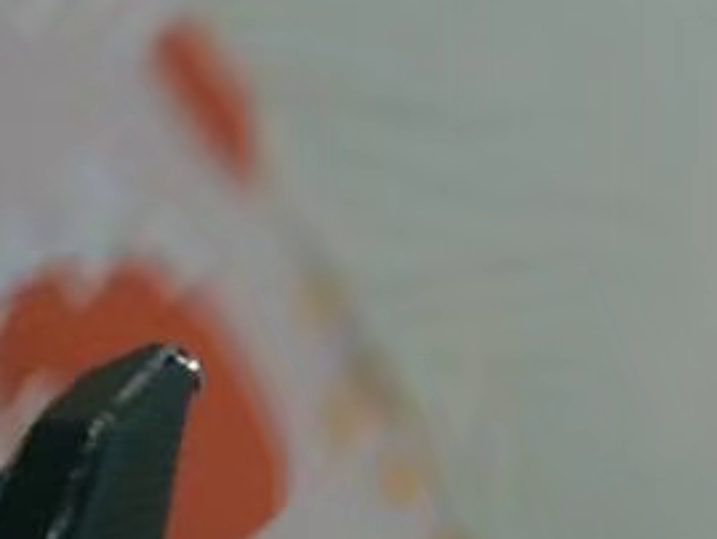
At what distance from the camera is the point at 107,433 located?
0.09 metres

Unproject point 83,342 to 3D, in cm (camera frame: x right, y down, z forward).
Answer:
(-5.8, 1.5, 23.7)

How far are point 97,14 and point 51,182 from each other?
68mm

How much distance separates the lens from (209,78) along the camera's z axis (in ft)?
1.03

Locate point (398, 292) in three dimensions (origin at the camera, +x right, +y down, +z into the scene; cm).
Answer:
(1.9, 1.0, 49.8)

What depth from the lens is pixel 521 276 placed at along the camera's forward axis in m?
0.54

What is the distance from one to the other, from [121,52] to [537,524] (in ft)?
0.93

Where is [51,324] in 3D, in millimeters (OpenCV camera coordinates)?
(-64, 11, 234)

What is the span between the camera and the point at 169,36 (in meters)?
0.32

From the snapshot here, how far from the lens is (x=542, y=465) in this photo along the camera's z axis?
0.49 meters

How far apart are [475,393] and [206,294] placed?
0.24m

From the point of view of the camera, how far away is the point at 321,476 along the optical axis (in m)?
0.27

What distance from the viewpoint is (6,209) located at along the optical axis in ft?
0.80

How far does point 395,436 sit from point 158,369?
0.19 metres

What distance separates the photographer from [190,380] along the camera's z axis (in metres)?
0.12

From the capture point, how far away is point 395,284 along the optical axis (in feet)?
1.64
